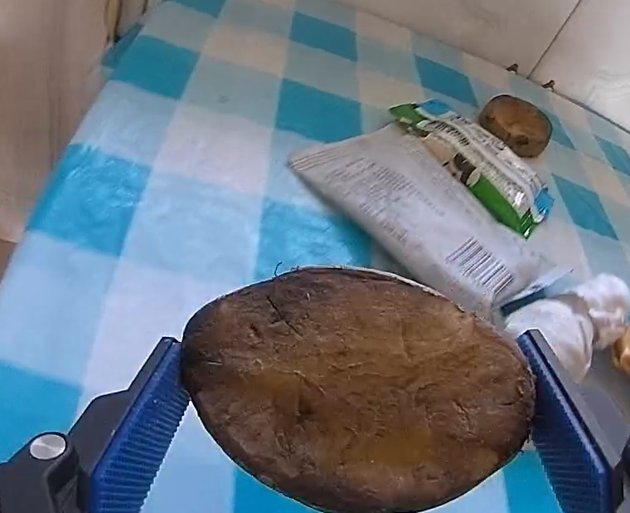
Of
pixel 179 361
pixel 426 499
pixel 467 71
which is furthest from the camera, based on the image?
pixel 467 71

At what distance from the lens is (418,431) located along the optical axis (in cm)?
9.7

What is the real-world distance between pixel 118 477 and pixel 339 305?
0.195 feet

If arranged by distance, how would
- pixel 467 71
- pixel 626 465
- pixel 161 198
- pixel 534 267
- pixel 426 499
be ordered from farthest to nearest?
1. pixel 467 71
2. pixel 534 267
3. pixel 161 198
4. pixel 426 499
5. pixel 626 465

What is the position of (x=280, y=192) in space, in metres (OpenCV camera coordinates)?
(-0.017, -0.031, 0.251)

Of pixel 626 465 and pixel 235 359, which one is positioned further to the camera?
pixel 235 359

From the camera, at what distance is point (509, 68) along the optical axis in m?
0.483

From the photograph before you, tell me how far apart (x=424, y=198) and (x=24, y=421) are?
8.25 inches

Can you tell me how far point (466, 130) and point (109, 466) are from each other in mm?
315

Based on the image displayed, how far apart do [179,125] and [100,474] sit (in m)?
0.213

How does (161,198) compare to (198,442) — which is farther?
(161,198)

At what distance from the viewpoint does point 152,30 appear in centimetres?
30.2

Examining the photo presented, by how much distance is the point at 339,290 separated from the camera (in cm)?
11.4

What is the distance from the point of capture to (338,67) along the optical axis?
35.3cm

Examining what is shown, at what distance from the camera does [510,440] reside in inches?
3.67

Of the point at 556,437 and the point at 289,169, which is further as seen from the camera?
the point at 289,169

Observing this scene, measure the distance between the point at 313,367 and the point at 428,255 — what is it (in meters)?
0.139

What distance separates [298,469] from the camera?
0.318 ft

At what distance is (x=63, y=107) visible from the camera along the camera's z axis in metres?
0.521

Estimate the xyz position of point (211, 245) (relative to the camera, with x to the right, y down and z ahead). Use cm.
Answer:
(-4.5, -0.4, 21.7)

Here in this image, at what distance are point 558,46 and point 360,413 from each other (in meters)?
0.500

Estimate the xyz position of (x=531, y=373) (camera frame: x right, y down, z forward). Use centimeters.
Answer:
(4.5, 2.5, 9.9)

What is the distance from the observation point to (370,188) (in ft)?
0.848
